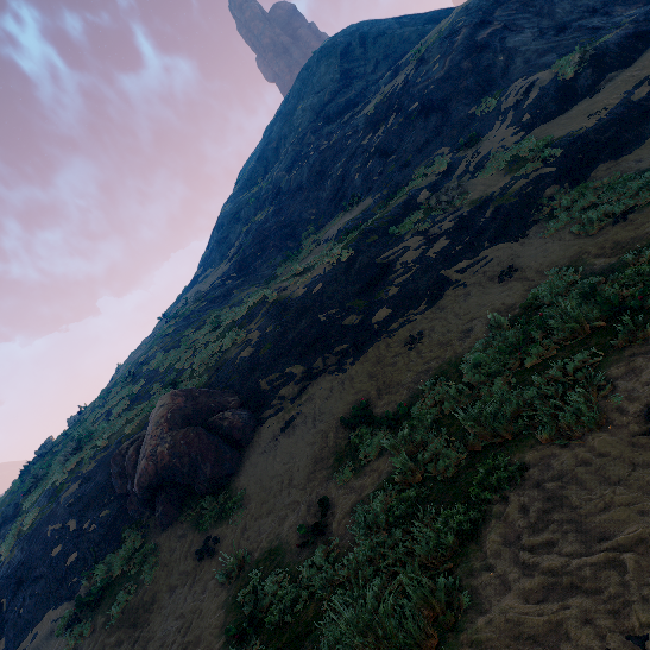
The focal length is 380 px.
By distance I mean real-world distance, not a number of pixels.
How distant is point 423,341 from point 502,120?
11.9m

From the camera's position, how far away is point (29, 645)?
9.98 meters

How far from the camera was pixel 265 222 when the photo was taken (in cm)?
2923

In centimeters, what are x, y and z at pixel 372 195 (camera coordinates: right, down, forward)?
(245, -672, 2031)

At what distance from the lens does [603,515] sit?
8.86 ft

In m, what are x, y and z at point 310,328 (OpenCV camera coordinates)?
(-0.51, 0.15, 13.18)

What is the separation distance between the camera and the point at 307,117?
3485cm

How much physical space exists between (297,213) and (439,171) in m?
12.4

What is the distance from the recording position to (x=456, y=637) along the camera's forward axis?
2446mm

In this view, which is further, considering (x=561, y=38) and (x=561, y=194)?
(x=561, y=38)

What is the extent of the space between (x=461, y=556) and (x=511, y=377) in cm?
326

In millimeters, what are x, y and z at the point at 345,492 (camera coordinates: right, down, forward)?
(337, 2861, 6343)

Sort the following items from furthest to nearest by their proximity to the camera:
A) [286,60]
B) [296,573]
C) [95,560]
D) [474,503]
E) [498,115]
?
1. [286,60]
2. [498,115]
3. [95,560]
4. [296,573]
5. [474,503]

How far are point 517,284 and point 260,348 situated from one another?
342 inches

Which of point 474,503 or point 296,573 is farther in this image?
point 296,573

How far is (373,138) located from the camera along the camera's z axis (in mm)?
23820

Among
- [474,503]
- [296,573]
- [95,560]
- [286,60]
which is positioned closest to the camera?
[474,503]

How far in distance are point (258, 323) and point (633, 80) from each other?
14288 mm

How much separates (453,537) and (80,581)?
12.4m

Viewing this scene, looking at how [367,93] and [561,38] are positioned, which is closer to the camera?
[561,38]

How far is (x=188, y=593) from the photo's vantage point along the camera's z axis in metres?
7.23

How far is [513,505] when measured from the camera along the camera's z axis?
3425 mm

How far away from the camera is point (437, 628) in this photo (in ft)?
8.58
